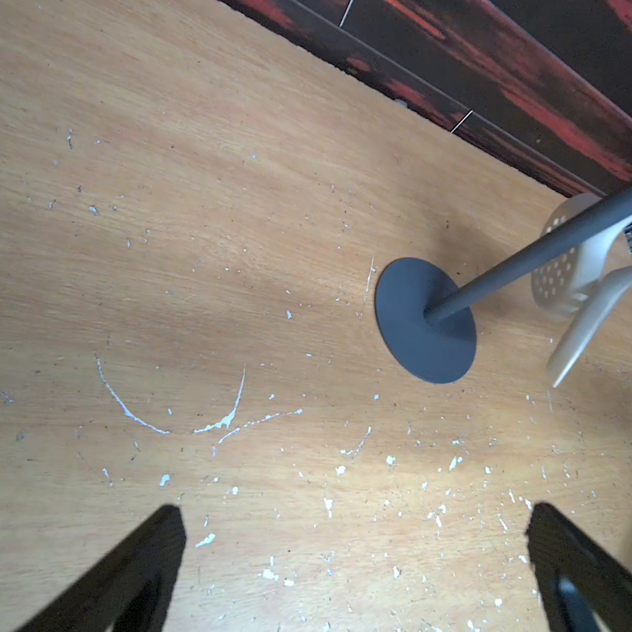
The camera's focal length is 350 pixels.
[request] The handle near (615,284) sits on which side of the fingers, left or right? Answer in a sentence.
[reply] Relative to my fingers, the handle near (615,284) is on my right.
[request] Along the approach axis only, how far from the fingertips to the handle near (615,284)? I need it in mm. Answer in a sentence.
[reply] Measured along the approach axis, the fingertips are short of the handle near (615,284) by 179 millimeters.
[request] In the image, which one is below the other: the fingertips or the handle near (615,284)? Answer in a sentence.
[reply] In the image, the fingertips are below the handle near (615,284).
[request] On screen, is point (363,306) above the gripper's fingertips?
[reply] Yes.
